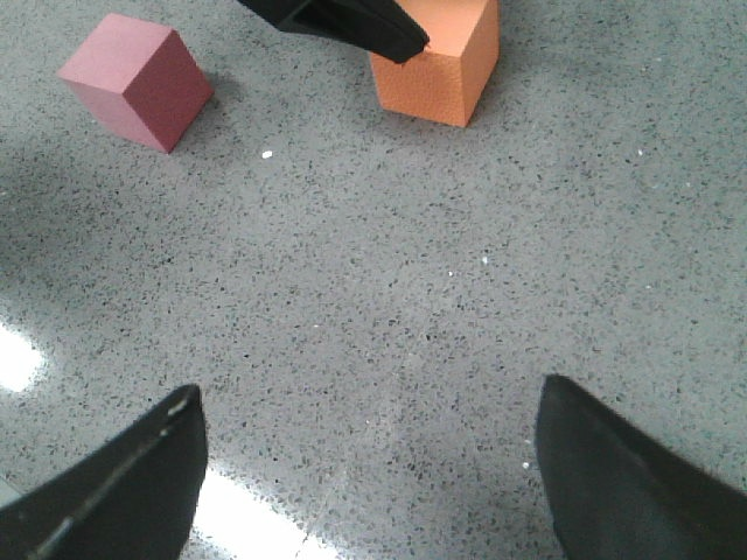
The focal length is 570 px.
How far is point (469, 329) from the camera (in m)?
0.308
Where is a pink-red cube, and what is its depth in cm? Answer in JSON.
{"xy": [133, 72], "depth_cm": 36.1}
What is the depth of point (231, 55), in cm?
43.9
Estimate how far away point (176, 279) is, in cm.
35.7
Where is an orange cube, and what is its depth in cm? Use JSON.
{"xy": [437, 86], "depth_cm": 34.6}
